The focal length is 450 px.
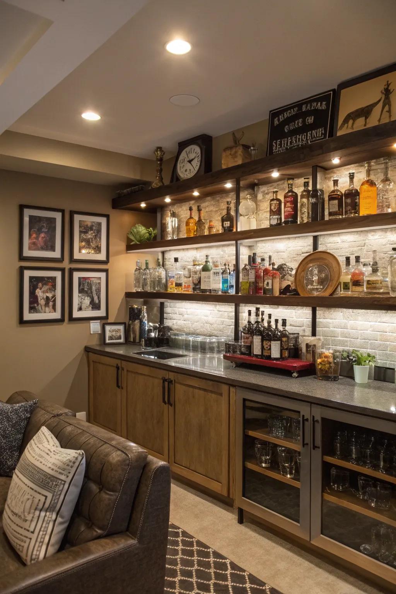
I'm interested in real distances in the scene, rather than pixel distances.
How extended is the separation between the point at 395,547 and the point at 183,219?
126 inches

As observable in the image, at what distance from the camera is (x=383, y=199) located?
2.75 metres

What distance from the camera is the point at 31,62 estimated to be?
87.5 inches

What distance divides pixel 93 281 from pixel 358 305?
2734mm

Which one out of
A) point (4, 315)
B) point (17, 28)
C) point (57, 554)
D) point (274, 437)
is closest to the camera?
point (57, 554)

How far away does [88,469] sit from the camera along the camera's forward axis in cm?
177

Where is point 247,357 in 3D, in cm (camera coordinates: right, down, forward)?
(35, 42, 317)

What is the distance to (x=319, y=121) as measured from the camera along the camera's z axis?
3.02 metres

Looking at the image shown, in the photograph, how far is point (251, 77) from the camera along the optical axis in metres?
2.81

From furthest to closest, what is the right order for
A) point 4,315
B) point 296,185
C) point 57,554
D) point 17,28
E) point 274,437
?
point 4,315
point 296,185
point 274,437
point 17,28
point 57,554

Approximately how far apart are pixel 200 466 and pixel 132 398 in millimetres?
954

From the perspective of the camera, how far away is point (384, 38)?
2377 mm

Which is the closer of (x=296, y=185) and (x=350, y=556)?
(x=350, y=556)

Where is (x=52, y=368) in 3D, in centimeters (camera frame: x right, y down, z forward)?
(-138, 68, 430)

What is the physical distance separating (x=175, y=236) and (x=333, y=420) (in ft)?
8.26

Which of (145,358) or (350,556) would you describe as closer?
(350,556)

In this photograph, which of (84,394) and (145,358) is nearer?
(145,358)

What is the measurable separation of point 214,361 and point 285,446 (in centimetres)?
109

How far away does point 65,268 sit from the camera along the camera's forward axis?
436 centimetres

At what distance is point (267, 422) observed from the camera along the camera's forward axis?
2732 millimetres

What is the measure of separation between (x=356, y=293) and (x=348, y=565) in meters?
1.50

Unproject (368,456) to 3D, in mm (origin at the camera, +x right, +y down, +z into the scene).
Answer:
(868, 811, 2303)

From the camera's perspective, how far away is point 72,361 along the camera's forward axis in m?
4.43
